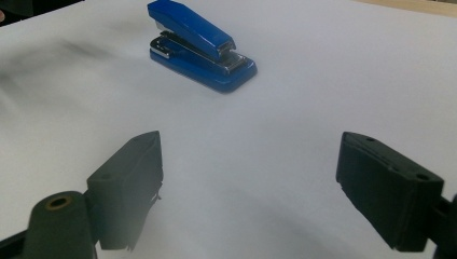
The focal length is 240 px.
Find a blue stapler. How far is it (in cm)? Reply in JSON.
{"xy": [192, 48], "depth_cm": 23.6}
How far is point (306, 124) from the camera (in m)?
0.181
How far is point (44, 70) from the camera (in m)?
0.291
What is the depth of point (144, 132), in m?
0.195
